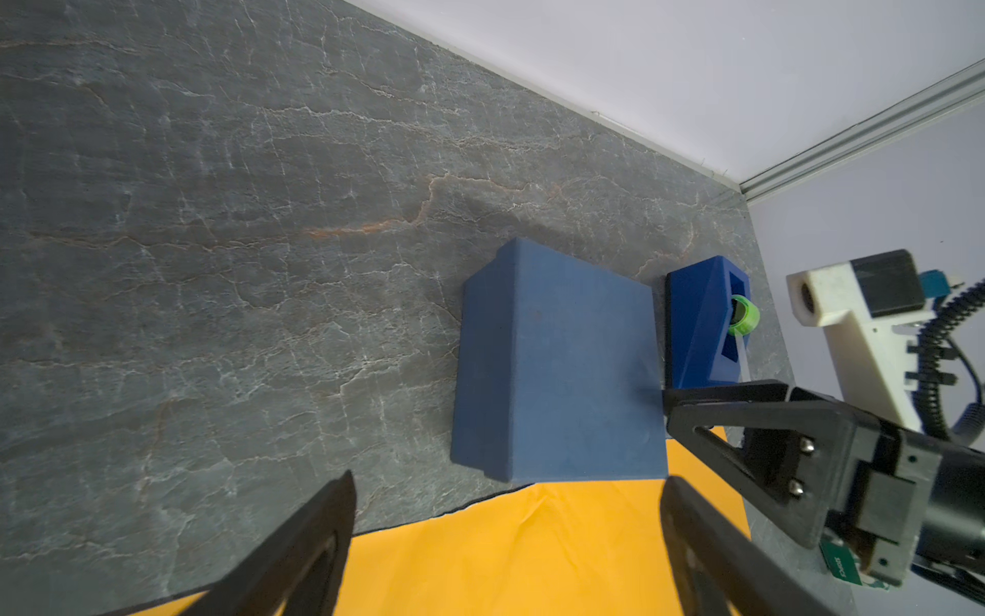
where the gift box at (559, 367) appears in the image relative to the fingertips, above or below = above
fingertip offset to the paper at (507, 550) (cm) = right: 0.7, down: 16.3, forward: 8.2
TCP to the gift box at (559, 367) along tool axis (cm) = 10.8
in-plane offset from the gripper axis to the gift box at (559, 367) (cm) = right: 3.9, down: 3.8
